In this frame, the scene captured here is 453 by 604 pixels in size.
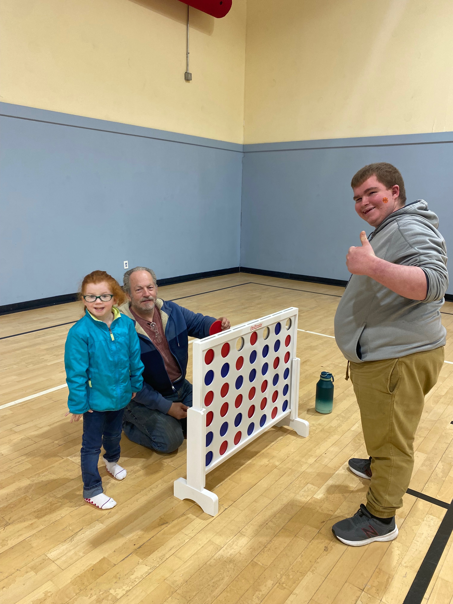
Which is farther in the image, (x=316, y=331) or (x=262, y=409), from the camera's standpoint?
(x=316, y=331)

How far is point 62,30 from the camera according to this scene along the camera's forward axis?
485 centimetres

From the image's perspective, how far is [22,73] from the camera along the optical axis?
4582 mm

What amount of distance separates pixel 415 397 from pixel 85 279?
4.29 ft

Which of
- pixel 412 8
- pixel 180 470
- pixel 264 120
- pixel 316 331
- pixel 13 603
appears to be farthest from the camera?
pixel 264 120

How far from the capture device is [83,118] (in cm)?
521

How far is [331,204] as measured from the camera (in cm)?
687

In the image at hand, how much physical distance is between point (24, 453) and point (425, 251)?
2104mm

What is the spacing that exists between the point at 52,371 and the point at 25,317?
69.5 inches

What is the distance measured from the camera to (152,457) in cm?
221

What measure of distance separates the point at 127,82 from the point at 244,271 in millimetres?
3857

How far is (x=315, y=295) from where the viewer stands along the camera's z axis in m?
6.29

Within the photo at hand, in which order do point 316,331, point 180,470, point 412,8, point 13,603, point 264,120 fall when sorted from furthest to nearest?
point 264,120 > point 412,8 > point 316,331 > point 180,470 > point 13,603

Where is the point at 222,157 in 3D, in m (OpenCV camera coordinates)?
(-0.07, -2.50, 7.41)

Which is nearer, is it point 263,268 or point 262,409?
point 262,409

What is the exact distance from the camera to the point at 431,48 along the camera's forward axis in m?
5.66

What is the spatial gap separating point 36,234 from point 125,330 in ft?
12.4

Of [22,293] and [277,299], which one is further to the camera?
[277,299]

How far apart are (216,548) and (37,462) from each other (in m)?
1.07

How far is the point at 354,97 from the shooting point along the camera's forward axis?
639 cm

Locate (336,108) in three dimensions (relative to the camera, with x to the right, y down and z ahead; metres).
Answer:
(1.70, -2.99, 6.60)

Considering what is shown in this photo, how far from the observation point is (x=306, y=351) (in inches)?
151

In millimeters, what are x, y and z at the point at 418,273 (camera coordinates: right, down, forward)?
(559, -84, 1241)
